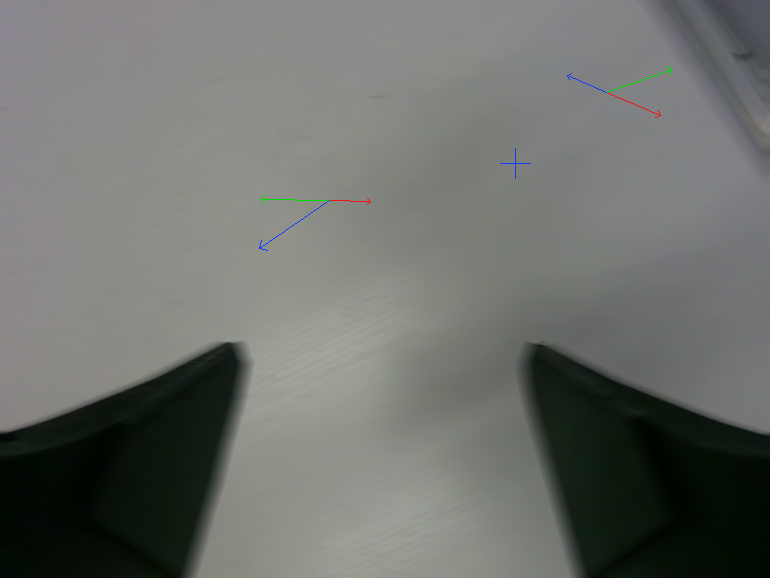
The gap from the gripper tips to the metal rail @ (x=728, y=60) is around 33.2 cm.
